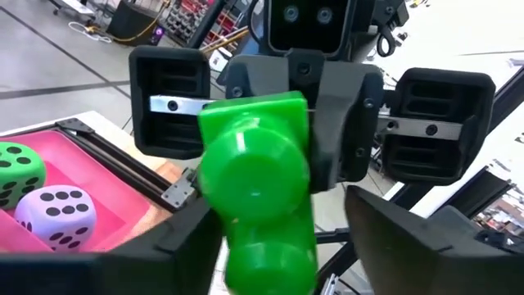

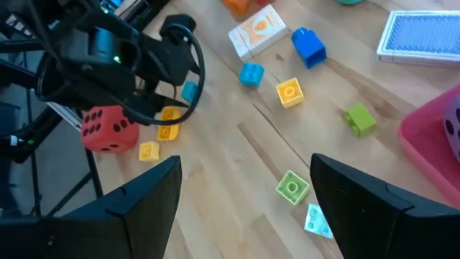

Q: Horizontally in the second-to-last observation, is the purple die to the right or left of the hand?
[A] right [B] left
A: [B]
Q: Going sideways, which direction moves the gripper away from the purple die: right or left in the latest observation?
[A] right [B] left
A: [B]
